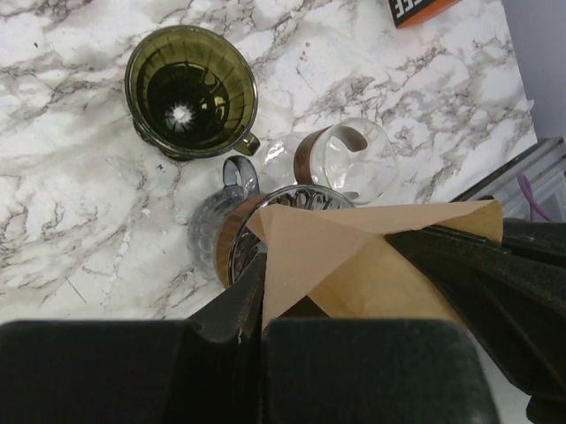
- Give me the depth of the spot at pixel (110, 149). I need it in mm. Digits only.
= 330
- Camera-to-spot at pixel (404, 261) range? I need it in mm. Digits only.
= 156
- Quick check: how far is the spot at pixel (462, 87) from the spot at pixel (138, 183)? I need it in mm. Digits only.
= 478
- Which has the lower depth value, the spot at pixel (166, 53) or the spot at pixel (462, 87)?
= spot at pixel (166, 53)
- From the camera, how far is the spot at pixel (138, 183)? I need it in mm. Digits only.
= 341
